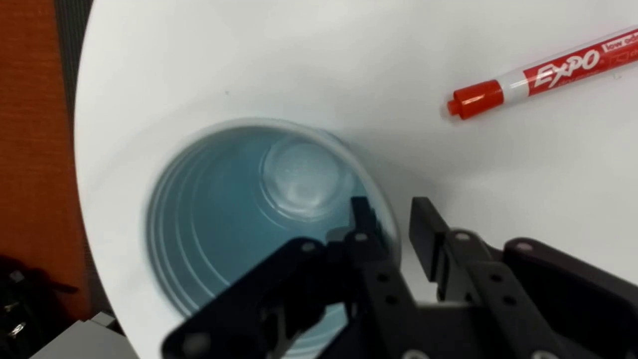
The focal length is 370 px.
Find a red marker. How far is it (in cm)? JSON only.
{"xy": [608, 53], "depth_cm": 18.8}
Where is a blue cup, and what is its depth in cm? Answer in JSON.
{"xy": [257, 186], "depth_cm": 23.3}
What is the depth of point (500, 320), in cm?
8.0
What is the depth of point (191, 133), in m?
0.247
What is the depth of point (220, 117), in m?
0.242
